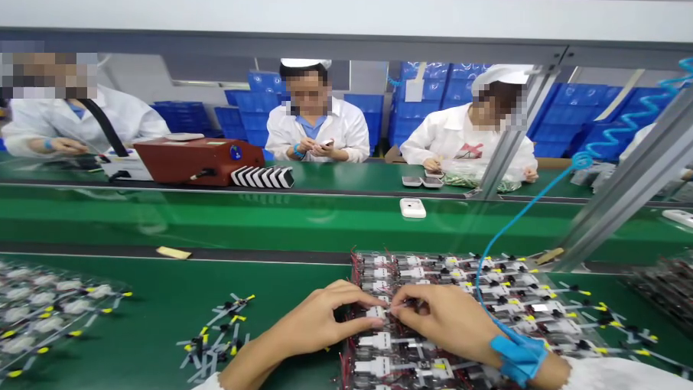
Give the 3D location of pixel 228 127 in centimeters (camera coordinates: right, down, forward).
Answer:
(-170.4, -128.0, 370.7)

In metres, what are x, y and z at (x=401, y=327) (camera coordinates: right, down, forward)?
(0.068, 0.216, 0.279)

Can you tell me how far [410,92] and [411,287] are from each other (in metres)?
3.055

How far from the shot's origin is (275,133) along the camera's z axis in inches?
48.66

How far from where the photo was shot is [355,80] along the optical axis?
15.682ft

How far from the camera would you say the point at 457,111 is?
991 mm

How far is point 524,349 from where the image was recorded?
0.164 meters

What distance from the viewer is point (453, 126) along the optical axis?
100.3cm

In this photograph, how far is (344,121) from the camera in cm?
114.2

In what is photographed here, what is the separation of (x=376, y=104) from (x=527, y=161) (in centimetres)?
288.3

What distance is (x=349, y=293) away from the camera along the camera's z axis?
28.8cm

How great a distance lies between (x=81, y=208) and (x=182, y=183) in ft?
3.499

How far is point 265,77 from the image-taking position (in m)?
3.498

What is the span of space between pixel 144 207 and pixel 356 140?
96.9cm

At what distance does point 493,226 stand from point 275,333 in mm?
798

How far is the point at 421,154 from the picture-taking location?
1081mm

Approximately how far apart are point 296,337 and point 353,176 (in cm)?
108.6

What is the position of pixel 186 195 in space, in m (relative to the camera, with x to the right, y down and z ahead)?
(-0.565, 0.004, 0.903)
